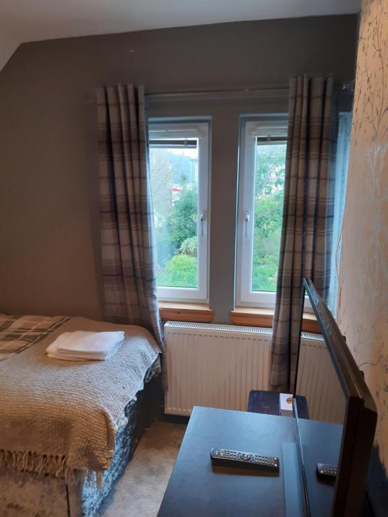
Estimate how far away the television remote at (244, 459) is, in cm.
100.9
